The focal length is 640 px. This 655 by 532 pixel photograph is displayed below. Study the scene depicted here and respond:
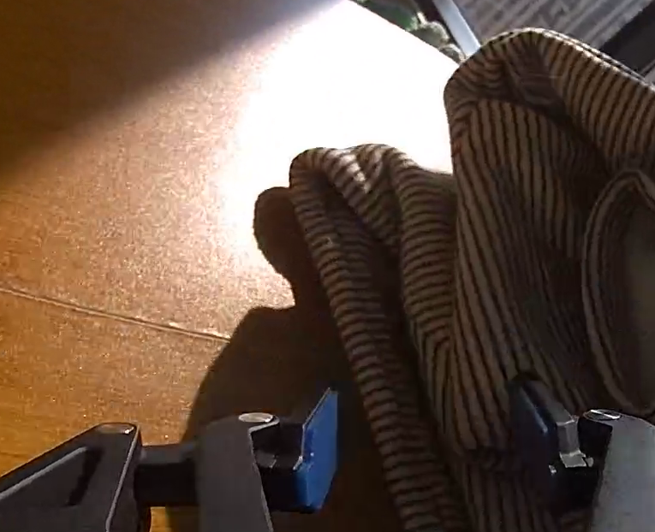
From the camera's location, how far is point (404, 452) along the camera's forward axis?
15.6cm

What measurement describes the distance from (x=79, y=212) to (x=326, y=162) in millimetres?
80

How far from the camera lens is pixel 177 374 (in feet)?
0.554

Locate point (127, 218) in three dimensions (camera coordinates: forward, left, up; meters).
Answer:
(0.190, 0.062, 0.014)

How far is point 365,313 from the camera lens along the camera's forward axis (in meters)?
0.176

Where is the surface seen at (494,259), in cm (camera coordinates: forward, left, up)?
(16.3, -4.3, 0.2)

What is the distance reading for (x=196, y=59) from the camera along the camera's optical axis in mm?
257

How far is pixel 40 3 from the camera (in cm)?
21.5

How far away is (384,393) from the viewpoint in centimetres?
16.4

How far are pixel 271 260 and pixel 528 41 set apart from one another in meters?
0.111

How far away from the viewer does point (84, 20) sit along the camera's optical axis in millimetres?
227

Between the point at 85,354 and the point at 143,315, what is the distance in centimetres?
2.3

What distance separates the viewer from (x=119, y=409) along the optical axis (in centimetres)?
15.1

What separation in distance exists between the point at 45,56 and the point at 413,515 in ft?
0.622

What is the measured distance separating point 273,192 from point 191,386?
0.307 ft

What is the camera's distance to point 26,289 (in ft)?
0.506

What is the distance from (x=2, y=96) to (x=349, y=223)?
0.121 meters

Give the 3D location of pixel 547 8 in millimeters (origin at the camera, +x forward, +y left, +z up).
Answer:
(1385, -517, 622)
